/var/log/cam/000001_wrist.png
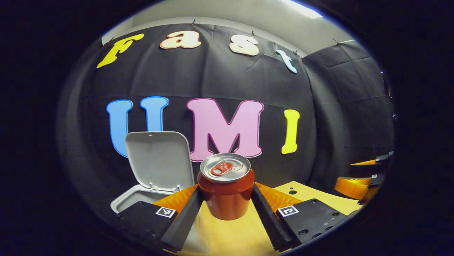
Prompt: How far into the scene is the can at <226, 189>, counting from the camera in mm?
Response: 91 millimetres, roughly.

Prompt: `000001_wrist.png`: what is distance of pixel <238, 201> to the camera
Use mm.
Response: Its depth is about 98 millimetres.

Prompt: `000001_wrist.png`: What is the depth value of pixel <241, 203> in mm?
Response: Depth: 102 millimetres.

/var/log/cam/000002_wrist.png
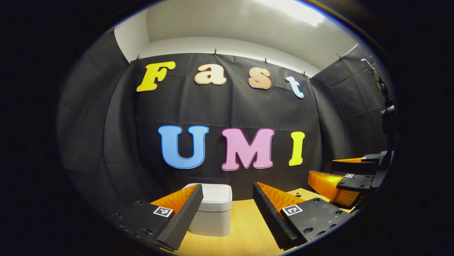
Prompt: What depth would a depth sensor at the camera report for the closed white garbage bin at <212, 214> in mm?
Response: It's roughly 281 millimetres from the lens.

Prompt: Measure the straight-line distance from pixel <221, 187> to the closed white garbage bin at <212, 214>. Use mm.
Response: About 180 millimetres apart.

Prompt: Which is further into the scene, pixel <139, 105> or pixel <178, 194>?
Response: Pixel <139, 105>.

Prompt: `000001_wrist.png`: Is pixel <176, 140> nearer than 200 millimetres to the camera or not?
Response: no

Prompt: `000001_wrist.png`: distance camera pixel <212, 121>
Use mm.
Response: I'd estimate 478 millimetres.

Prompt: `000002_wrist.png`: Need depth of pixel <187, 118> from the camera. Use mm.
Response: About 693 millimetres.

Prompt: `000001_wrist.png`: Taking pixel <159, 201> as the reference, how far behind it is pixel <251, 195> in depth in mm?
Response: Depth difference is 40 millimetres.

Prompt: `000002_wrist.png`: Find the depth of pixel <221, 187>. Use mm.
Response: Its depth is about 458 millimetres.

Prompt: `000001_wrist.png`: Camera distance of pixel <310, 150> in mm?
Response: It's roughly 694 millimetres from the lens.

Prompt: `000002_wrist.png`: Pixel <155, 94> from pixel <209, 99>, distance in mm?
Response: ~411 millimetres

